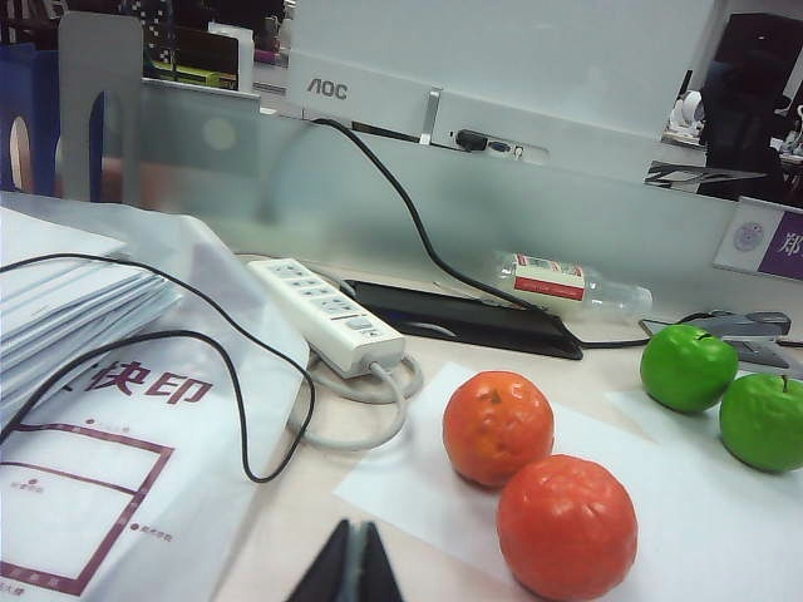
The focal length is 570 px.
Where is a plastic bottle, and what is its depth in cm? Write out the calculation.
Location: (570, 289)
Opposite edges: (494, 276), (651, 306)
Span in the image = √((651 − 494)² + (306 − 276)²) = 160 px
True span ≈ 19.7 cm
Depth = focal length × true span / span in the image = 570 × 19.7 / 160 = 70.2 cm
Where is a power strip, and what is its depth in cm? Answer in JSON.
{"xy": [344, 332], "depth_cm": 47.0}
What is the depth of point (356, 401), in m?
0.462
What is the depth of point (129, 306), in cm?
39.7
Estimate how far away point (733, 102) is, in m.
2.134
